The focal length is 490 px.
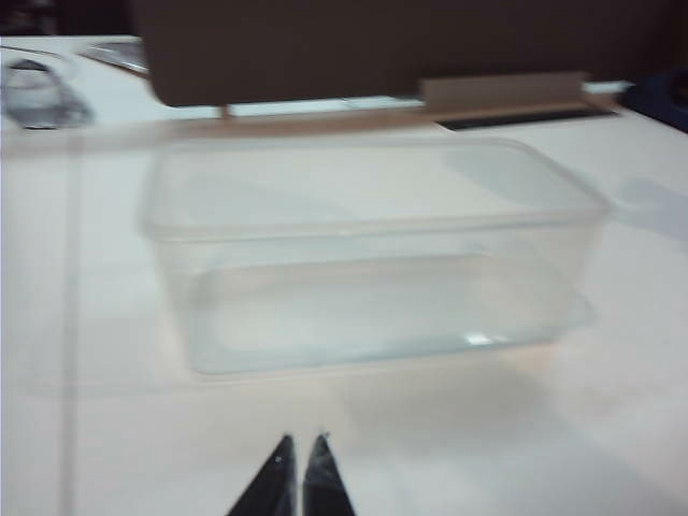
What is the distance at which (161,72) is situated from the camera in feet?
2.132

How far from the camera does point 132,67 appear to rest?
2.988 feet

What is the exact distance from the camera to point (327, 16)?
2.257 ft

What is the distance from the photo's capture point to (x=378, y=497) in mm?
244

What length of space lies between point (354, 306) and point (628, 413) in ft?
0.625

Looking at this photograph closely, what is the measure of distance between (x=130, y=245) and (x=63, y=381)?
15.4 centimetres

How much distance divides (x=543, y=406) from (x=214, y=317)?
22.6 centimetres

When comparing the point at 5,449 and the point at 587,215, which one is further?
the point at 587,215

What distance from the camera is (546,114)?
0.860 meters

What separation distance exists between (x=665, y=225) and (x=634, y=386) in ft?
0.922

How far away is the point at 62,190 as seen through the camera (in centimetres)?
49.7

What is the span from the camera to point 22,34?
77.46 inches

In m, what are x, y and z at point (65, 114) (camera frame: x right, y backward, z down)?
(-0.377, -0.641, -0.189)

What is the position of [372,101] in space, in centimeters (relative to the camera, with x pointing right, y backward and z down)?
(3.3, -83.2, -26.9)

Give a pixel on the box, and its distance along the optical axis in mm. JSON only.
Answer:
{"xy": [366, 253], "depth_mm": 436}

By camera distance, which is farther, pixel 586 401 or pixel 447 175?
pixel 447 175

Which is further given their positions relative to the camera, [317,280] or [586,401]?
[317,280]

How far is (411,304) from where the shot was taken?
37.7cm
